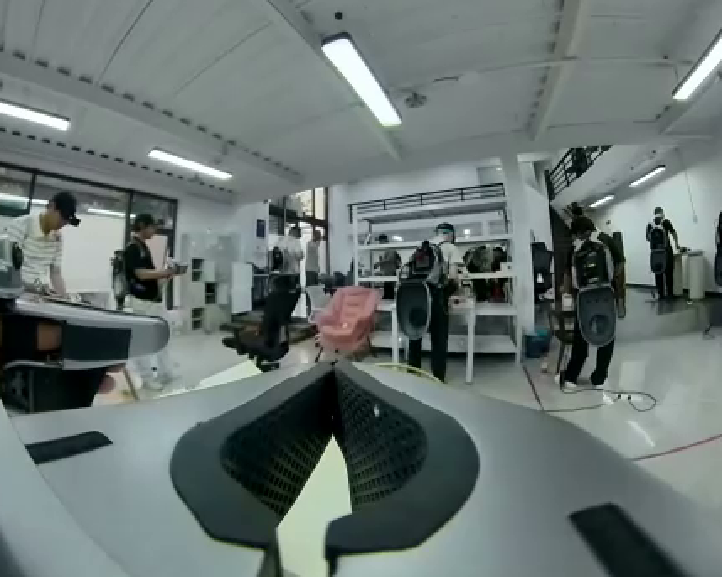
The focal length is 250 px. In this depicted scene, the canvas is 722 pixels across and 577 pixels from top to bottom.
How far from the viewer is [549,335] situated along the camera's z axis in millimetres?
2589

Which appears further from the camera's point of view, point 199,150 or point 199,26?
point 199,150

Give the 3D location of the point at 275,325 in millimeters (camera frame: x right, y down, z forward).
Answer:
(-741, 339, 2157)

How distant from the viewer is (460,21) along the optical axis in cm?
111.8

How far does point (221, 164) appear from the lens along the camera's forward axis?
123.87 inches

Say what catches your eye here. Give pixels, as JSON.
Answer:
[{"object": "yellow paper", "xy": [318, 508]}]

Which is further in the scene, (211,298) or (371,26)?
(211,298)

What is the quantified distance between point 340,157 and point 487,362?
3.311 metres

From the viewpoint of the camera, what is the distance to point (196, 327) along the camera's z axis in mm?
3918

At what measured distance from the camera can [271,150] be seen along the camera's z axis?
3.002 meters

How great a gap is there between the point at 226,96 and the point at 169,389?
2.873 meters

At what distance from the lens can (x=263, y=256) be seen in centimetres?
552.3

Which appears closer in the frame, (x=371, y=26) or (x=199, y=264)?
(x=371, y=26)

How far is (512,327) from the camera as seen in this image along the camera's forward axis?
3058 mm

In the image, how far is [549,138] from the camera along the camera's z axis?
98.97 inches

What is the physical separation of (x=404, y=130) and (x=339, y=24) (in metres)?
1.745

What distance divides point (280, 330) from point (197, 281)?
2640 millimetres

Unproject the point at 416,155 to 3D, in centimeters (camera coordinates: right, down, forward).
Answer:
(83.7, -188.2, 330.8)
